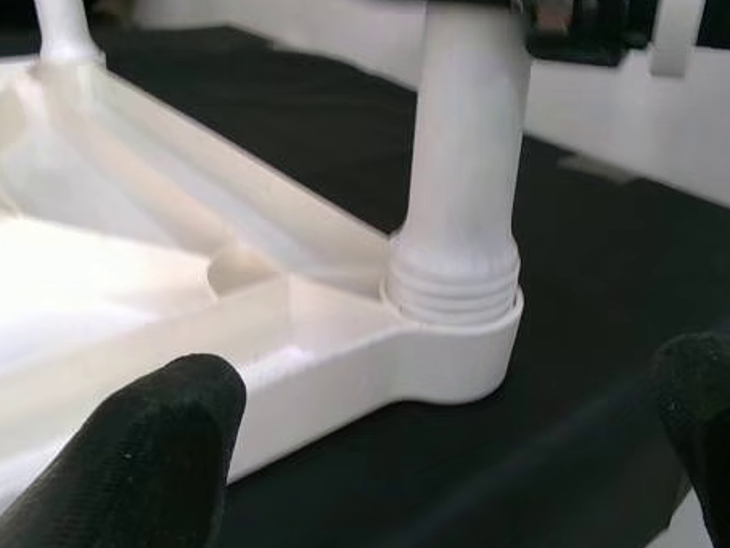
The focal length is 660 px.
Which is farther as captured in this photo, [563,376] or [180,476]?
[563,376]

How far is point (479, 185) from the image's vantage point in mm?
234

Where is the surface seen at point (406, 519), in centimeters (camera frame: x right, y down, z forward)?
(1.3, 7.8, 20.7)

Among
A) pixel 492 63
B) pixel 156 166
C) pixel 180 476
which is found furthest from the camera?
pixel 156 166

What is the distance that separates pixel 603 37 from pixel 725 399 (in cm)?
13.8

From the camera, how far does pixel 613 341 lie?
0.306 meters

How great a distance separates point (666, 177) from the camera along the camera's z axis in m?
0.550

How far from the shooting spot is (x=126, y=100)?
17.33 inches

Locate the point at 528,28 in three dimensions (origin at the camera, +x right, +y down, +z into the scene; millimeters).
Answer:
(50, -75, 200)

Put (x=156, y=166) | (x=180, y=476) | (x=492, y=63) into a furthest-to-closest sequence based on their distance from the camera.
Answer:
(x=156, y=166) > (x=492, y=63) > (x=180, y=476)

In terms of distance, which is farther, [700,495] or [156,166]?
[156,166]

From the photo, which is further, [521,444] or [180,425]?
[521,444]

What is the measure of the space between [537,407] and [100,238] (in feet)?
0.641

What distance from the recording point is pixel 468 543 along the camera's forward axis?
216 millimetres

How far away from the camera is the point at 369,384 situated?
0.770 feet

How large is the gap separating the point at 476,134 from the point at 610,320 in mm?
149

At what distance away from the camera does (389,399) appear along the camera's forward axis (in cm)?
24.3

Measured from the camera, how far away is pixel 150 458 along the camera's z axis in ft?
0.232

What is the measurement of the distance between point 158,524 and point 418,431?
17.7cm

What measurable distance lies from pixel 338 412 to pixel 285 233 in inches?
3.84

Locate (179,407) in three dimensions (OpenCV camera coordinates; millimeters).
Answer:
(-22, 16, 79)

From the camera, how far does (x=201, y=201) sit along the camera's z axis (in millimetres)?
311

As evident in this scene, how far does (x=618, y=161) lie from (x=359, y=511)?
0.475m
